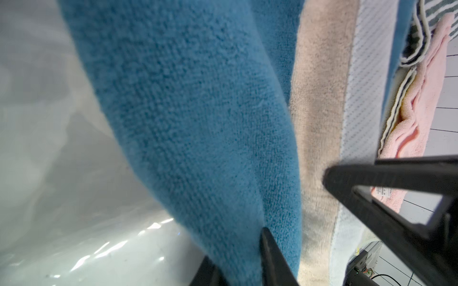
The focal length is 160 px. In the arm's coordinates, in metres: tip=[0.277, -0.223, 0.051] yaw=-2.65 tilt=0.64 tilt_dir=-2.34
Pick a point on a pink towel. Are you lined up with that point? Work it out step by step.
Pink towel: at (408, 138)
Going straight down, the gripper lands at: (210, 205)
Offset right in the image ≈ 0.367 m
Offset up in the image ≈ 0.001 m
Image right, in the arm's axes = (cos(yaw), sin(yaw)) = (cos(-2.65), sin(-2.65)) = (-0.882, -0.472)
Image up, in the arm's axes = (-sin(yaw), cos(yaw)) = (0.472, -0.882)
Move = offset right × image right + offset up × image up = 0.367 × (-0.882, -0.472) + 0.001 × (0.472, -0.882) = (-0.323, -0.174) m
New position = tip + move = (0.277, -0.223) + (-0.323, -0.174) = (-0.046, -0.397) m
Length of the move = √((-0.323)² + (-0.174)²) = 0.367 m
Lined up (within 0.02 m)? 0.367 ≥ 0.02, so no
